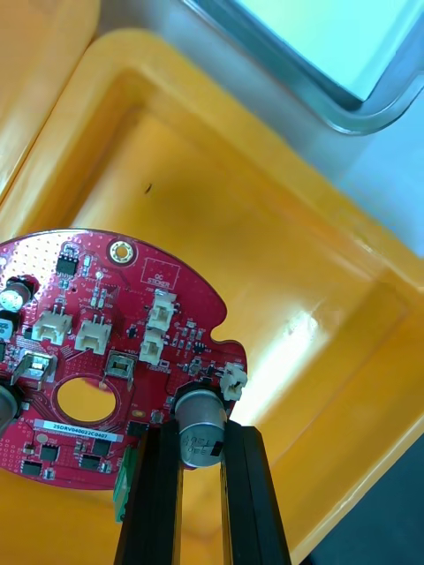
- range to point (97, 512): 0.30m
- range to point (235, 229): 0.25m
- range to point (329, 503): 0.27m
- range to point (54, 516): 0.28m
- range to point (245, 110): 0.16m
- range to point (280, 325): 0.28m
